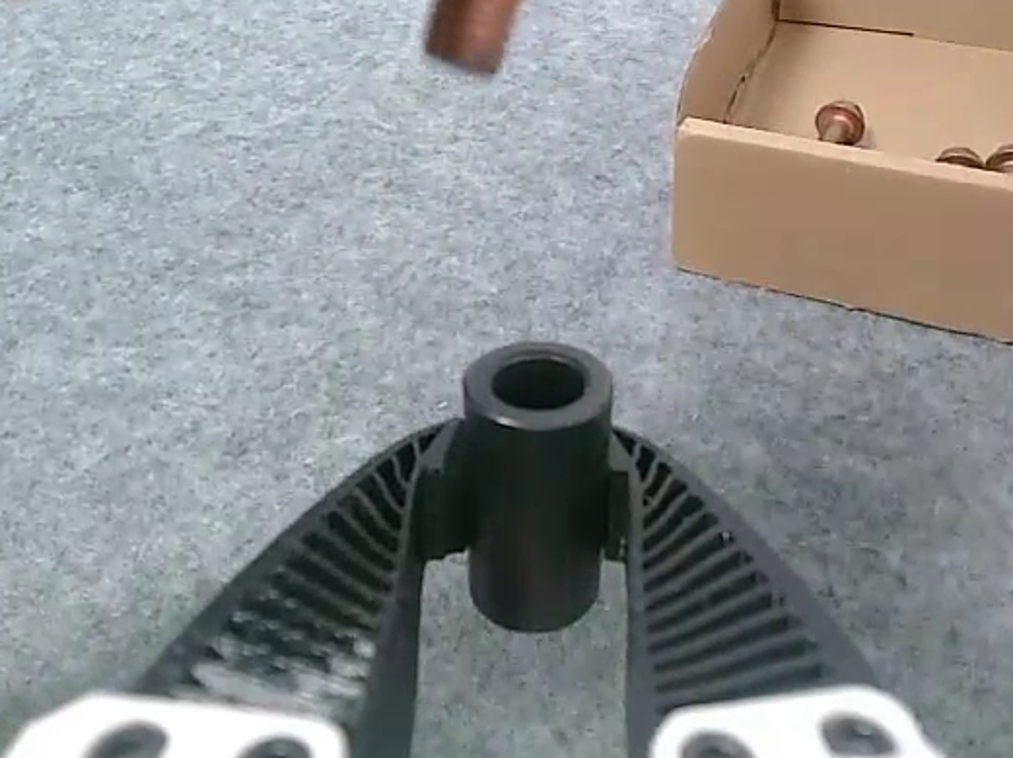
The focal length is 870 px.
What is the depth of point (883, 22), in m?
0.425
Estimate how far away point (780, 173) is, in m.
0.284
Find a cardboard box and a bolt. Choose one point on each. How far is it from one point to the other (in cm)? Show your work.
Cardboard box: at (978, 24), depth ~ 41.0 cm
Bolt: at (840, 121), depth ~ 36.2 cm
Gap across the image ~ 9.5 cm
Depth gap = 41.0 - 36.2 = 4.8 cm
Total distance = sqrt(gap across the image**2 + depth gap**2) = sqrt(9.5**2 + 4.8**2) = 10.6 cm
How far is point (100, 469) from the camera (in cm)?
28.6
